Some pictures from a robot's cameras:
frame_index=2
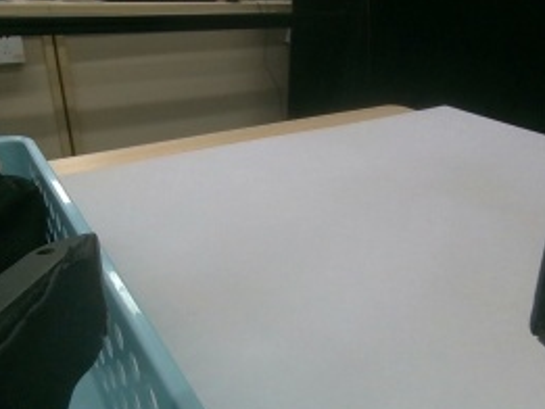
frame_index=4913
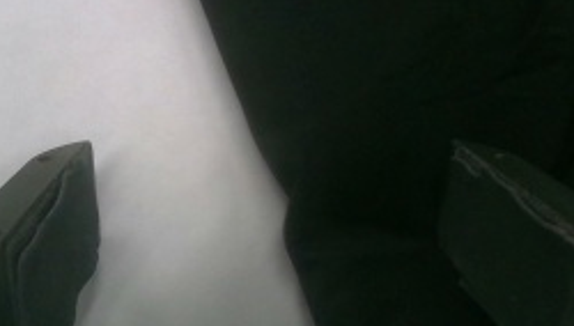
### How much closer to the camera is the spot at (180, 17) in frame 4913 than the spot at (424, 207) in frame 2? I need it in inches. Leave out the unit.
11.4

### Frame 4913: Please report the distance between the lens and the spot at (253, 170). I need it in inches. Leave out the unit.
4.0

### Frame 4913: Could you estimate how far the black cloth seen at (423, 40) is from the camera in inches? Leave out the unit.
4.3

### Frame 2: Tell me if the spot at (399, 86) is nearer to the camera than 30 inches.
nope

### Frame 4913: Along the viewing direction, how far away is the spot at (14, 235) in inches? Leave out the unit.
2.4

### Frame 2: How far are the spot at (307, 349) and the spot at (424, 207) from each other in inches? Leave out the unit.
8.4

